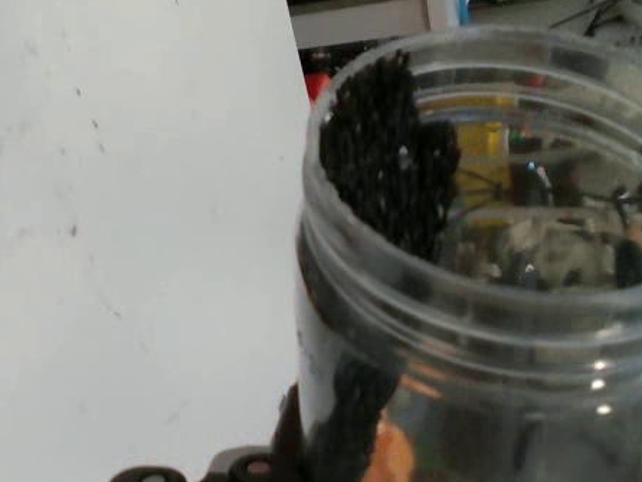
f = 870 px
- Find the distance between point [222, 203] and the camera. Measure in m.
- approx. 0.536 meters
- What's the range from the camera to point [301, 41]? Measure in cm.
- approx. 123.1 centimeters
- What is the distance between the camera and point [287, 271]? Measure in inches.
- approx. 24.7 inches
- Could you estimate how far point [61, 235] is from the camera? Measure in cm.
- approx. 38.1 centimeters
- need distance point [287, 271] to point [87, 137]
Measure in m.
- approx. 0.249 meters
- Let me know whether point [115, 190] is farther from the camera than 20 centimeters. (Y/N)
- Y
